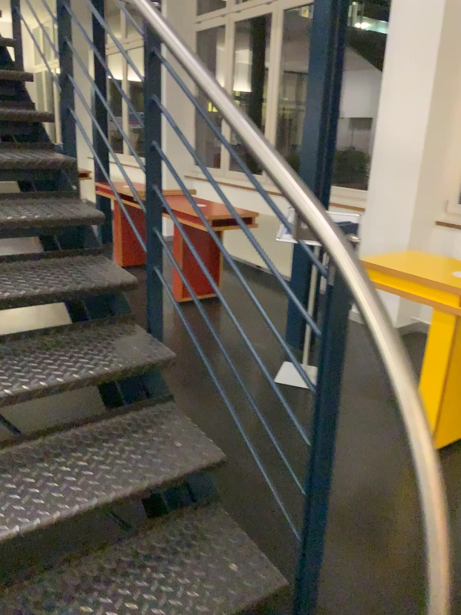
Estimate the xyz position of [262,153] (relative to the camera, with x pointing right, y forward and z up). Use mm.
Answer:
(64, 1023, 294)

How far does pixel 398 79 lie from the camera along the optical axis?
370 centimetres

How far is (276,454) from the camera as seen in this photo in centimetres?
245

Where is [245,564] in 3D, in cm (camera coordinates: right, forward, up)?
(4, 124, -64)

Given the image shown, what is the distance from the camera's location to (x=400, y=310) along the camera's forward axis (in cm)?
428

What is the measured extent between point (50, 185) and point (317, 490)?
64.8 inches

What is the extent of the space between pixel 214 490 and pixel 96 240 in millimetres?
1050

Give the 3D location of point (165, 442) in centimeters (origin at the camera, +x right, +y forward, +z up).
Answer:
(-18, 142, -39)

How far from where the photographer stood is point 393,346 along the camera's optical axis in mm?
807

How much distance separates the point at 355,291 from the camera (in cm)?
90

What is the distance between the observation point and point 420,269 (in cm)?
255

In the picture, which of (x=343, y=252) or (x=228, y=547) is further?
(x=228, y=547)

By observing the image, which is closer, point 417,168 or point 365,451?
point 365,451

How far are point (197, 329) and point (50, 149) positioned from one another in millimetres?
2081

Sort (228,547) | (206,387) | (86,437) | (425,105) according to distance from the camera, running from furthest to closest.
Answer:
(425,105)
(206,387)
(86,437)
(228,547)

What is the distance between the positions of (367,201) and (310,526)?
346 centimetres

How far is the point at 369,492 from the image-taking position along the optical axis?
2268 millimetres

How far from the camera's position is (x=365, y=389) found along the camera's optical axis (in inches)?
123

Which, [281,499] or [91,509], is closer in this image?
[91,509]

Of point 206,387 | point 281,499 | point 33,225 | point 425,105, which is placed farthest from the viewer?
point 425,105

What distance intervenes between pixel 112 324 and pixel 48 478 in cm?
61

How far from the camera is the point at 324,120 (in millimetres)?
3297

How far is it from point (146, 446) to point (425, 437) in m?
0.87
